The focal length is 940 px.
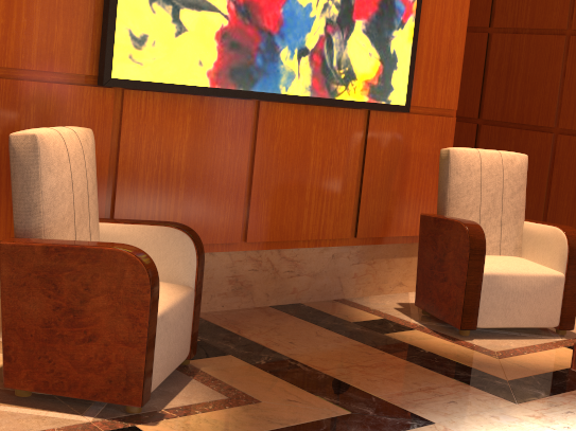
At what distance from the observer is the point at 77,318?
3348 millimetres

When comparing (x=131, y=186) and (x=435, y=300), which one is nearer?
(x=131, y=186)

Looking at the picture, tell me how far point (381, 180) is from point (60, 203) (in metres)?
2.46

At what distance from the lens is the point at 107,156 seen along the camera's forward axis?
4.39 meters

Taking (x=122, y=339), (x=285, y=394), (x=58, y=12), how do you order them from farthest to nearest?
1. (x=58, y=12)
2. (x=285, y=394)
3. (x=122, y=339)

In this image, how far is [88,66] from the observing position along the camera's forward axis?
4.25m

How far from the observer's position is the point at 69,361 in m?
3.37

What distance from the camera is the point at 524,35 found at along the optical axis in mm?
7787

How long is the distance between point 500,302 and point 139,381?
2.29 m

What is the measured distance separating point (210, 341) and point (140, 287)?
3.87 ft

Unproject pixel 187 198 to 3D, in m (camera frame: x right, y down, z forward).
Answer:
(-0.50, -0.09, 4.70)

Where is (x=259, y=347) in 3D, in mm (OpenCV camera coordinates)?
(-131, 612, 4386)

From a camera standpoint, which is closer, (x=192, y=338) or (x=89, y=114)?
(x=192, y=338)

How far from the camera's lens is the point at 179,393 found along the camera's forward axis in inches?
145

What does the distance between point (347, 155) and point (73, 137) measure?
2.01m

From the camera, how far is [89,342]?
11.0 ft

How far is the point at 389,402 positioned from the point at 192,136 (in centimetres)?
169

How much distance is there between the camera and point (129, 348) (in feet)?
10.9

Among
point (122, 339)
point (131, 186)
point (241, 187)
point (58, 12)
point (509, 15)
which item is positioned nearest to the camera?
point (122, 339)

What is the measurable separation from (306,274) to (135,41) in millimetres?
1733

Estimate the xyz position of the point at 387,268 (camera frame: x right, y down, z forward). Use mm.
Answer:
(612, 324, 5755)

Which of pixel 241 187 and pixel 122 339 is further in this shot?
pixel 241 187

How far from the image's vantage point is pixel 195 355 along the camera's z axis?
13.7ft
